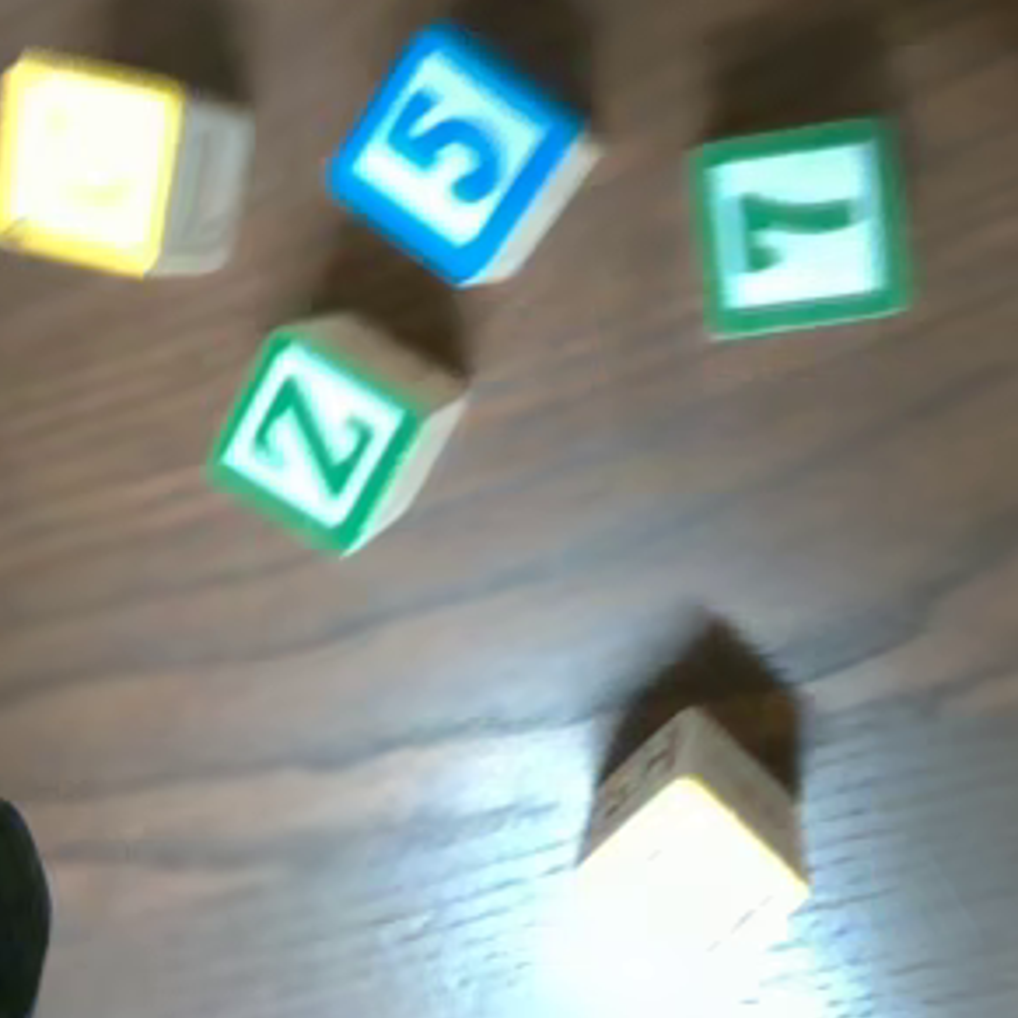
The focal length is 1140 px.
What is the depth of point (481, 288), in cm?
21.4
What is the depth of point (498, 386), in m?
0.217
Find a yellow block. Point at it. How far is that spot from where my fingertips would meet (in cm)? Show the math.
Where the fingertips would meet: at (577, 863), depth ≈ 9.5 cm
Yellow block: at (89, 120), depth ≈ 18.7 cm
Forward = object depth - fingertip depth = 18.7 - 9.5 = 9.2 cm
Right of the fingertips ≈ -8.1 cm
Down from the fingertips ≈ -8.9 cm
Total distance = √(forward² + right² + down²) = √(9.2² + (-8.1)² + (-8.9)²) = 15.1 cm
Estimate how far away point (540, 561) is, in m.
0.222
